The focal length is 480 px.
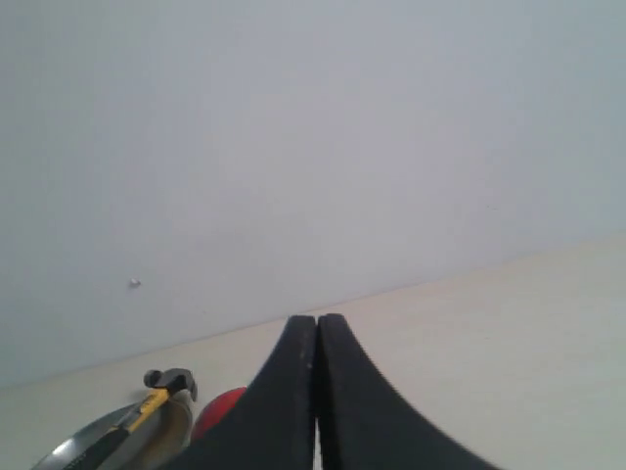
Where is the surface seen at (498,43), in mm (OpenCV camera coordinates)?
(230, -214, 600)

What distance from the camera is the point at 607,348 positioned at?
0.46m

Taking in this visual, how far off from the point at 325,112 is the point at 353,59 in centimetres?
7.5

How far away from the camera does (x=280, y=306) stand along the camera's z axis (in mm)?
742

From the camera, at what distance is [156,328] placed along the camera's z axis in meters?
0.77

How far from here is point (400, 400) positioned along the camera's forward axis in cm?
8.0

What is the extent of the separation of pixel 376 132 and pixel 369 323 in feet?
0.84

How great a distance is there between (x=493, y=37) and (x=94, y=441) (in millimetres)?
686

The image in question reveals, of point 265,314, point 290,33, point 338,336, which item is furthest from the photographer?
point 265,314

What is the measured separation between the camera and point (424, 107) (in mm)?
630

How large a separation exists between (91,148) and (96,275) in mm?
197

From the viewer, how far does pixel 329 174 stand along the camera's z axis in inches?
26.23

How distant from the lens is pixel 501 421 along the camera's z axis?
413mm

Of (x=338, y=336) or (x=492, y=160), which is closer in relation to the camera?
(x=338, y=336)

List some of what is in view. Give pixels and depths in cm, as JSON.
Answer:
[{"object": "hammer", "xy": [156, 393], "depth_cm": 60.3}]

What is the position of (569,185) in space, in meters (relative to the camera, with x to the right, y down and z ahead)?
(0.346, -0.043, 0.652)

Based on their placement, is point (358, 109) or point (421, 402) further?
point (358, 109)

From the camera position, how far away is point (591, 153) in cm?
63.6
